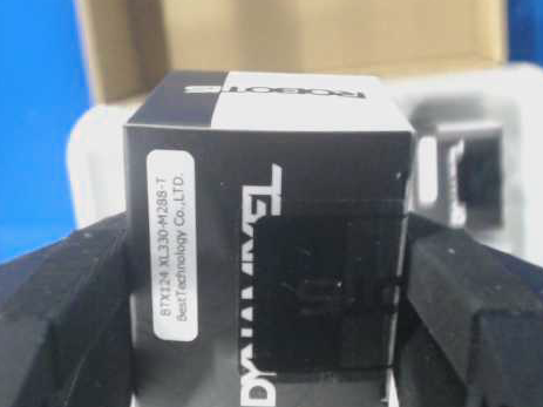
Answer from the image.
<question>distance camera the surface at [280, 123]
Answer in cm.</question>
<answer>I'd estimate 12.0 centimetres.</answer>
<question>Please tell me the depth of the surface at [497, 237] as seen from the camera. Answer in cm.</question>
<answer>That's 45.8 centimetres.</answer>
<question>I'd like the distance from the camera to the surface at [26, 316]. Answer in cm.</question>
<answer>The surface at [26, 316] sits about 9.3 centimetres away.</answer>
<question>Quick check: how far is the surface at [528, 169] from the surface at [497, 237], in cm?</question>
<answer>Around 4.3 centimetres.</answer>
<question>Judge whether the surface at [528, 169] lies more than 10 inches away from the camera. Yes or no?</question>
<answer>Yes.</answer>
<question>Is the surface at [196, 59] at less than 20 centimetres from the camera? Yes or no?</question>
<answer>No.</answer>
